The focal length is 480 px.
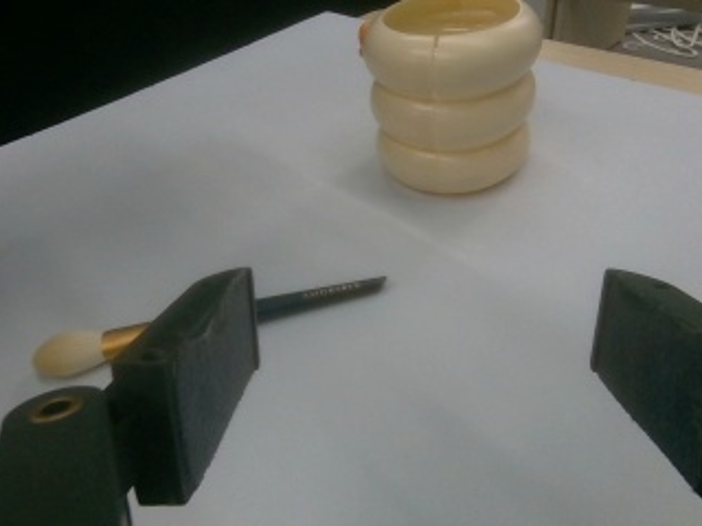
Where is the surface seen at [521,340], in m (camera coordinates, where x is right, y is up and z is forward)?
(0.081, -0.037, 0.222)

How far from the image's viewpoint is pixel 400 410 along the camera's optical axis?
8.14 inches

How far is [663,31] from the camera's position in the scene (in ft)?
6.44

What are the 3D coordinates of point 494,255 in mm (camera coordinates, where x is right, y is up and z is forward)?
(81, 4, 265)

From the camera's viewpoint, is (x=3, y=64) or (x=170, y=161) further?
(x=3, y=64)

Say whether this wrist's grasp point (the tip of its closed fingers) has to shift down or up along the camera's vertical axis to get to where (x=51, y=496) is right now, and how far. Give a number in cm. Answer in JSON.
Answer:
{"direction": "down", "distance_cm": 1.7}

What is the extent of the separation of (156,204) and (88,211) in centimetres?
5.2

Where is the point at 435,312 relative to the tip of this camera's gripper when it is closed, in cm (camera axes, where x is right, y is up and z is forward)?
(2.7, -1.9, 13.1)

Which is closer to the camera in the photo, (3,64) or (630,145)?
(630,145)

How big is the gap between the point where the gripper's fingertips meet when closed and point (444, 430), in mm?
109

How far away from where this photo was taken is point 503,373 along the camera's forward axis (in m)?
0.21

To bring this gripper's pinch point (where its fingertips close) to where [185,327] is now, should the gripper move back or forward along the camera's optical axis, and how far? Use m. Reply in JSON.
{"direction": "back", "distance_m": 0.037}

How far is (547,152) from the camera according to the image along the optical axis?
328mm

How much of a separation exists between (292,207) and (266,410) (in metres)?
0.15

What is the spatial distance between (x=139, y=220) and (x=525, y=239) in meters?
0.26

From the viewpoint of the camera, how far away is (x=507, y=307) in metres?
0.24

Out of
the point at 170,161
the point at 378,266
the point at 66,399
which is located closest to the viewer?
the point at 66,399

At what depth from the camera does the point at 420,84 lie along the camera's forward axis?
25.4 cm

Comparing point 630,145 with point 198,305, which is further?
point 630,145

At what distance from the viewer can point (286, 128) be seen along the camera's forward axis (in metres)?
0.41

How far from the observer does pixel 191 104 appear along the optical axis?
469mm

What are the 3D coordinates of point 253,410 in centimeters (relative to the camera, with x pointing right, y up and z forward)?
(-4.4, -6.7, 21.8)

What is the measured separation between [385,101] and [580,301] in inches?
6.29

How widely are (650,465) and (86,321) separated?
28.6cm

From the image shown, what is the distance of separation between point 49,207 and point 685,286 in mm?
423

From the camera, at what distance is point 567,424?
0.19 metres

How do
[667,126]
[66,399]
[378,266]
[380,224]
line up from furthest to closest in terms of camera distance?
[667,126] → [380,224] → [378,266] → [66,399]
